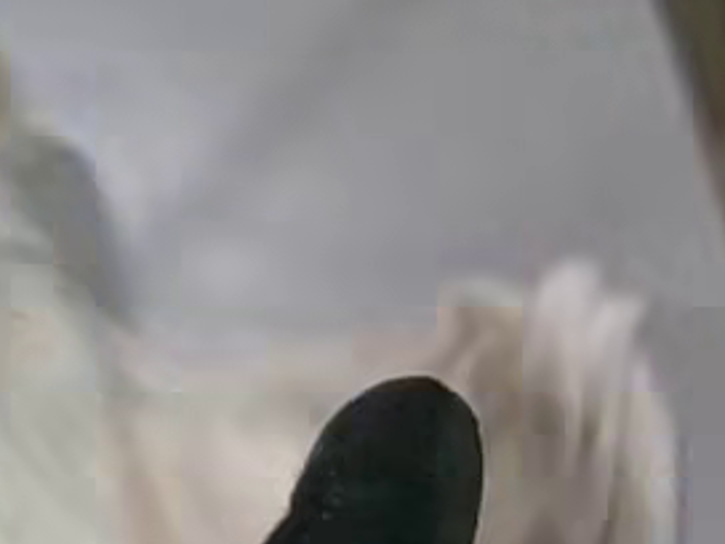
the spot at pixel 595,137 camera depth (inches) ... 9.2
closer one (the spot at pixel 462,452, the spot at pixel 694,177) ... spot at pixel 462,452
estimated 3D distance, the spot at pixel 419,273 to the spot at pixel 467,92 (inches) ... 2.0
